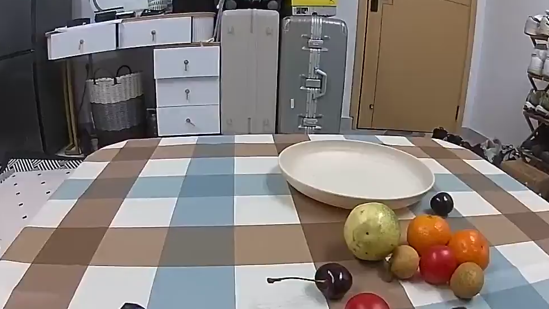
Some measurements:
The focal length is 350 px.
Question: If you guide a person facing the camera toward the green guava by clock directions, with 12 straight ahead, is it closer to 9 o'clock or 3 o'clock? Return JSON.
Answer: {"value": "9 o'clock"}

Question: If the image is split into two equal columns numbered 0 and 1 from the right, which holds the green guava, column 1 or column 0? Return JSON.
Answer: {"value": "column 0"}

